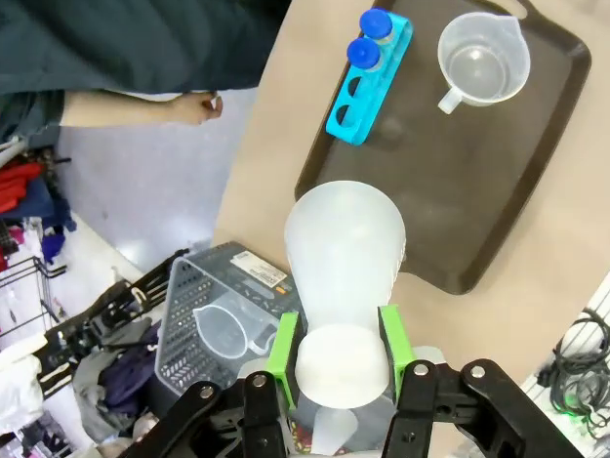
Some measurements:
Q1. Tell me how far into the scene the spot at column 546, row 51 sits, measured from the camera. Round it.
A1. About 34 cm

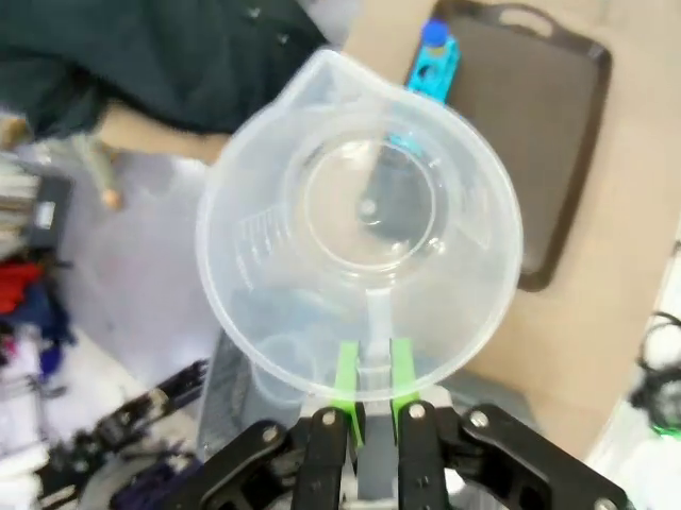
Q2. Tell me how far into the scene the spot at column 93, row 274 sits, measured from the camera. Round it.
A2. About 212 cm

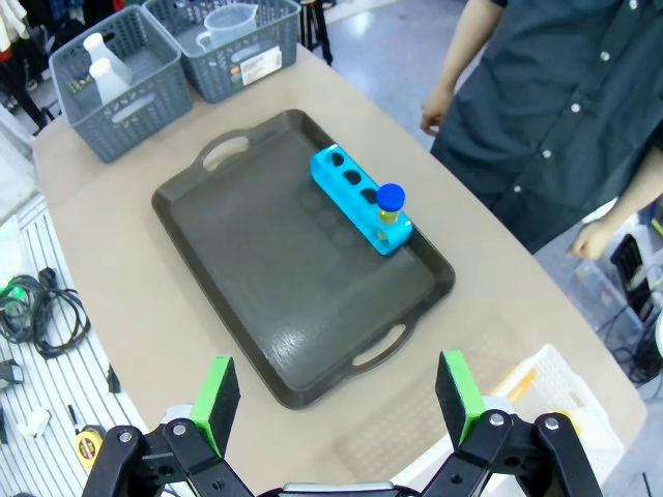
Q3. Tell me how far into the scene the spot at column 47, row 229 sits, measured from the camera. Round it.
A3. About 69 cm

